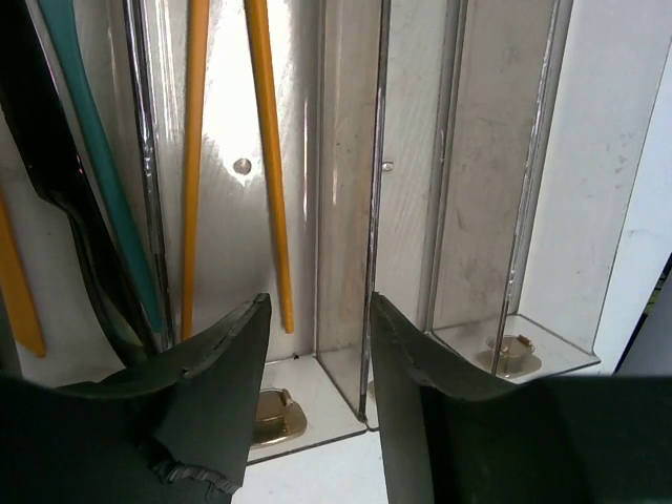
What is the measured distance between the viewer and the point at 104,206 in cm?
17.2

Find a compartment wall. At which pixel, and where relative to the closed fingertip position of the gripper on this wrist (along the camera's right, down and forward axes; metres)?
(374, 189), offset (0.021, -0.043, 0.008)

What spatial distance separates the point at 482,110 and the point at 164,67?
0.151 m

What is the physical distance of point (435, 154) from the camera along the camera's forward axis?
0.763 ft

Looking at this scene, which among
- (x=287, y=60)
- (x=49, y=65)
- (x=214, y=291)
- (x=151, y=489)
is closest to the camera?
(x=151, y=489)

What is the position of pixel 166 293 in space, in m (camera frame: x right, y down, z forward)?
(-0.080, 0.017, 0.193)

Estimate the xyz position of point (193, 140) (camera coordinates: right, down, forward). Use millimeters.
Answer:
(-63, -52, 180)

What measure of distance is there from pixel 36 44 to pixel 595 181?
0.275 metres

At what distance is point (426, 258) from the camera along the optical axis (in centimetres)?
25.4

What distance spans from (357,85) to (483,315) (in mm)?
136

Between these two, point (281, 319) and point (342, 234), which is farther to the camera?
point (281, 319)

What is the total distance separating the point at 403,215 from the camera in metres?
0.238

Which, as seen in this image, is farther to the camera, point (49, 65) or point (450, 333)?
point (450, 333)

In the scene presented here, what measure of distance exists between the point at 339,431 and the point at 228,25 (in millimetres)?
184

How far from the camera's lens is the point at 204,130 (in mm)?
183

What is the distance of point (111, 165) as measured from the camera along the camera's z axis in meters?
0.167

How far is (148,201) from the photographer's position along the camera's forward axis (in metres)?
0.179

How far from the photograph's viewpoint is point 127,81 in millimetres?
164
